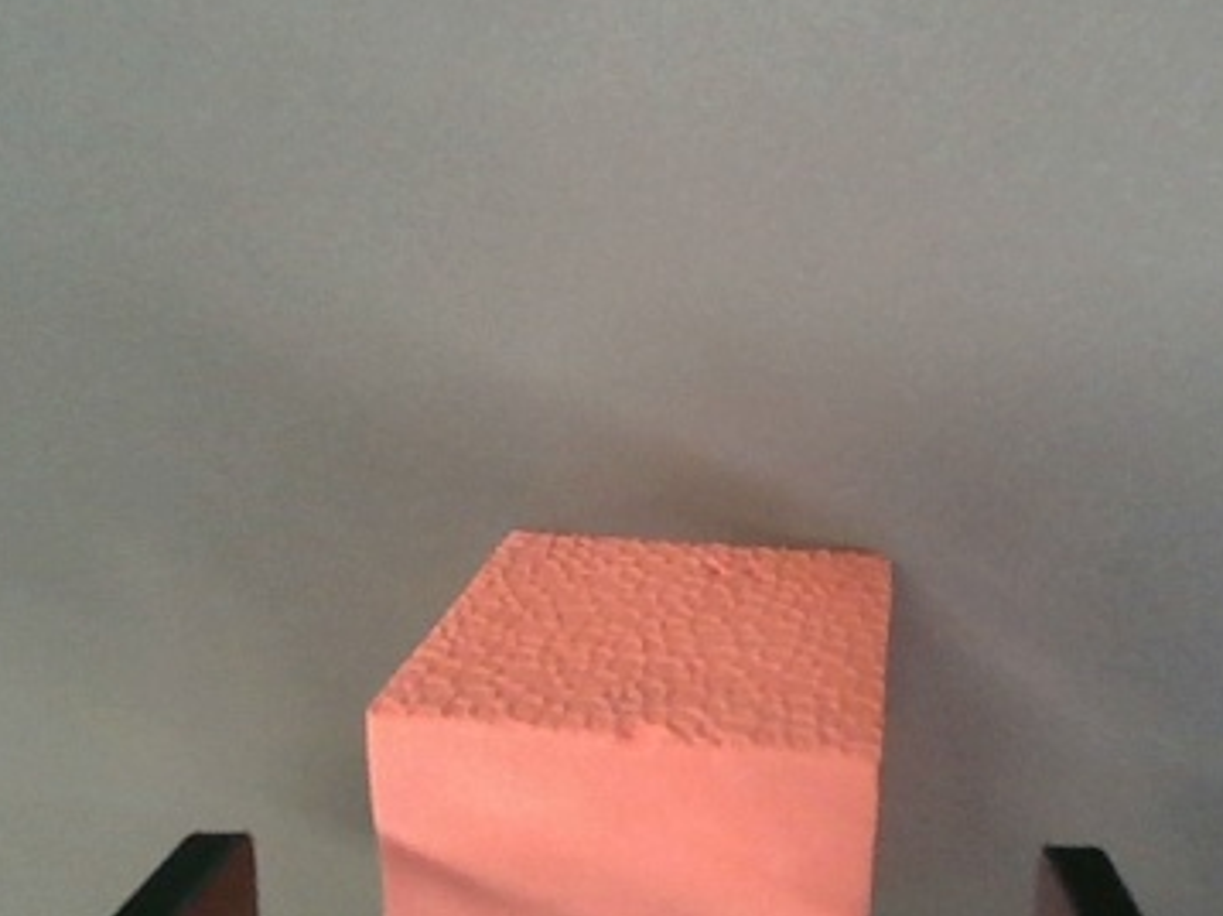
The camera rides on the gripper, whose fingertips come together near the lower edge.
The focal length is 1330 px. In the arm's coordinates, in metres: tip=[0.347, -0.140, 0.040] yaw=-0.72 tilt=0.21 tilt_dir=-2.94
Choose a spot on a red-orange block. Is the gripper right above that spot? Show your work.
Red-orange block: at (626, 890)
Where the gripper would land: (648, 911)
Error right in the picture ~ -0.001 m
Error up in the picture ~ 0.009 m
Picture right, in the arm's axes = (cos(yaw), sin(yaw)) = (cos(-0.72), sin(-0.72)) = (0.752, -0.659)
Picture up, in the arm's axes = (-sin(yaw), cos(yaw)) = (0.659, 0.752)
Move = error right * picture right + error up * picture up = -0.001 * (0.752, -0.659) + 0.009 * (0.659, 0.752) = (0.005, 0.007) m
New position = tip + move = (0.347, -0.140) + (0.005, 0.007) = (0.352, -0.133) m
Length of the move = sqrt(0.005**2 + 0.007**2) = 0.009 m
Lined up (within 0.02 m)? 0.009 < 0.02, so yes
